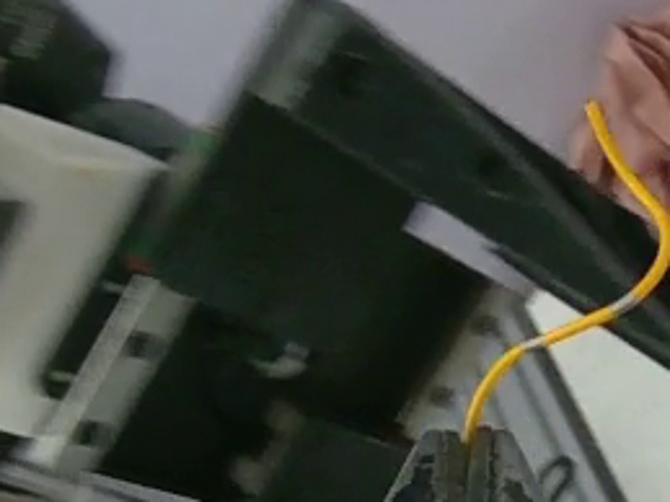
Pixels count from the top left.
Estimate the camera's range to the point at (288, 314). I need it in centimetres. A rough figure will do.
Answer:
Roughly 22 cm.
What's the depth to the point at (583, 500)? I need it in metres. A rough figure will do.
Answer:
Roughly 0.65 m.
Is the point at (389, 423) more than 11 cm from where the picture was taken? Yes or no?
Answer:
Yes.
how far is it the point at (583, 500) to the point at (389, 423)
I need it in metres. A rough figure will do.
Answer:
Roughly 0.44 m.
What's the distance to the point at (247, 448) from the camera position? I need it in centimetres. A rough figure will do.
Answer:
Roughly 24 cm.
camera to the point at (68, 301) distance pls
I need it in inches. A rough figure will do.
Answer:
Roughly 8 in.
